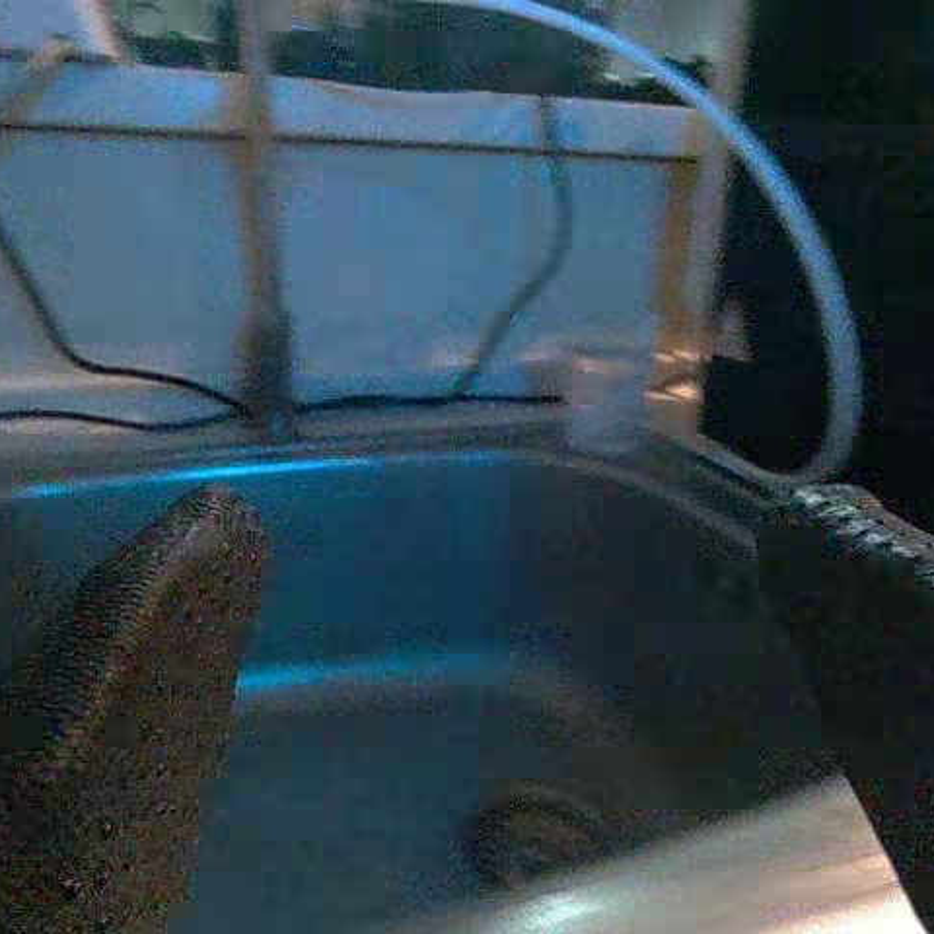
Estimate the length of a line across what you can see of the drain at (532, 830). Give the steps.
Actual size: about 8.4 cm
Endpoints: (467, 853), (594, 810)
Size in pixels = sqrt((594 - 467)^2 + (853 - 810)^2) = 134 px
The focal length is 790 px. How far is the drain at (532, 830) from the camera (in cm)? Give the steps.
Depth = focal length * actual size / size in pixels = 790 * 8.4 / 134 = 49.5 cm
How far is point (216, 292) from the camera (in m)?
0.549
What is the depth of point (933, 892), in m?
0.070
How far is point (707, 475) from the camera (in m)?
0.508
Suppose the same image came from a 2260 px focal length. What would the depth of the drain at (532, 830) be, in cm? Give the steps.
Depth = focal length * actual size / size in pixels = 2260 * 8.4 / 134 = 141.7 cm
